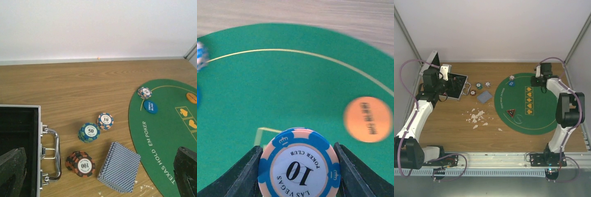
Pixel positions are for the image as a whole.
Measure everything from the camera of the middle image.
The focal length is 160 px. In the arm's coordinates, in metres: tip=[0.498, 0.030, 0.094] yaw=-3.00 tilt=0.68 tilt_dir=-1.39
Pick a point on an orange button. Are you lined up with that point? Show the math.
Orange button: at (368, 119)
Going straight down, the gripper lands at: (298, 154)
Error right in the image ≈ 0.073 m
Error up in the image ≈ 0.027 m
Image right, in the arm's axes = (cos(yaw), sin(yaw)) = (cos(-3.00), sin(-3.00)) = (-0.990, -0.141)
Image up, in the arm's axes = (-sin(yaw), cos(yaw)) = (0.141, -0.990)
Move = error right × image right + error up × image up = 0.073 × (-0.990, -0.141) + 0.027 × (0.141, -0.990) = (-0.068, -0.037) m
New position = tip + move = (0.498, 0.030) + (-0.068, -0.037) = (0.430, -0.007) m
Length of the move = √((-0.068)² + (-0.037)²) = 0.077 m
Lined up (within 0.02 m)? 0.077 ≥ 0.02, so no
